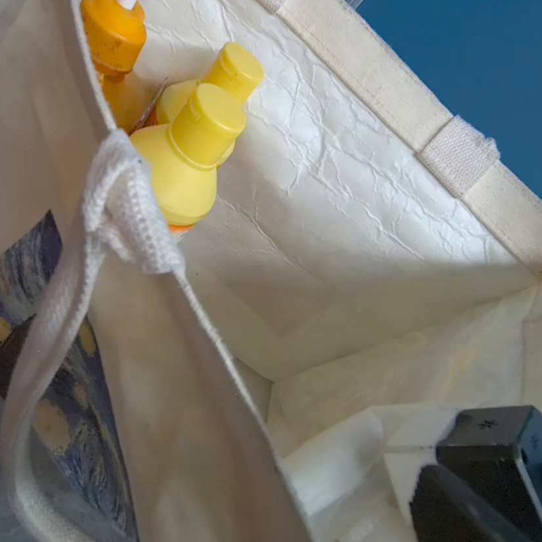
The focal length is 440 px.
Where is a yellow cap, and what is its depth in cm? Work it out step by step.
Position in the image: (209, 123)
Edge pixels: (184, 158), (230, 94)
Span in pixels = √((230 − 184)² + (158 − 94)²) = 79 px
Real span ≈ 3.6 cm
Depth = focal length × real span / span in pixels = 440 × 3.6 / 79 = 20.1 cm
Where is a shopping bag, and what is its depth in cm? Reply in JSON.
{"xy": [366, 221], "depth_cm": 30.6}
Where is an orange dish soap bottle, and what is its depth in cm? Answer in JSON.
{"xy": [113, 17], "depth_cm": 21.5}
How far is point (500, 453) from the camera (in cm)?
15.8
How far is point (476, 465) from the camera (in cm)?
16.3
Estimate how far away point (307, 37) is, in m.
0.269
